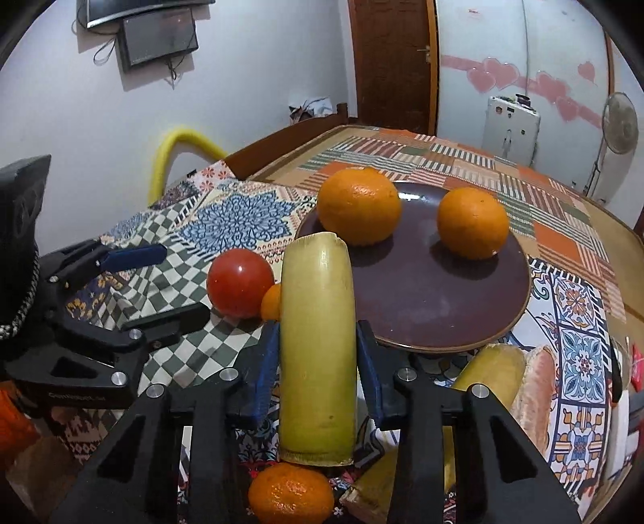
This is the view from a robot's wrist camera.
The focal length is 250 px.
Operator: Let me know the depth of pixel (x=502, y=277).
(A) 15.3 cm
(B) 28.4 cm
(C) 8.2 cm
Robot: A
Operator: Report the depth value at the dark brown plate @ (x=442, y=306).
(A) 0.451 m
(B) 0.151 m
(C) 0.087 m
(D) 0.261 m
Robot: B
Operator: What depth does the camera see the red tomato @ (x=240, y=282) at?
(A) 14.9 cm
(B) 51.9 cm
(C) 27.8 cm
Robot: A
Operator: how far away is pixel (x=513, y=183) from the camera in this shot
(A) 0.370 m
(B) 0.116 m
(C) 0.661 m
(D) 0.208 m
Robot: C
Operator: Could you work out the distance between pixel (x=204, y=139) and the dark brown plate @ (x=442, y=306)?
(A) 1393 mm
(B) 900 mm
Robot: A
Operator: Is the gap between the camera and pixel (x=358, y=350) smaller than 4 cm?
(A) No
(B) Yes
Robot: A
